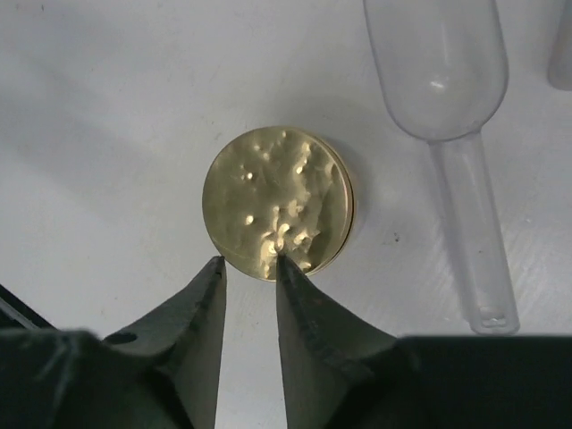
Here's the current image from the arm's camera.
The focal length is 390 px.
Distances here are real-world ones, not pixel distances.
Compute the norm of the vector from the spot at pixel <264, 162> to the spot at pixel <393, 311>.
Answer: 132 mm.
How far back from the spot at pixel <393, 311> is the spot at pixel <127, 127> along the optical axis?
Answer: 61 mm.
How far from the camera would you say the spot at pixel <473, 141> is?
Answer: 241 mm.
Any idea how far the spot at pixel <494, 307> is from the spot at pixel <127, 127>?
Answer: 299 mm.
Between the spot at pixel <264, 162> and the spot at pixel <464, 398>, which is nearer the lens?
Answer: The spot at pixel <464, 398>.
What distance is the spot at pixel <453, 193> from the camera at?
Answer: 245 mm.
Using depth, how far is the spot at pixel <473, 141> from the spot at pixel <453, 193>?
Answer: 33 mm.
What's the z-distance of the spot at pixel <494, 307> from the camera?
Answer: 239 mm.
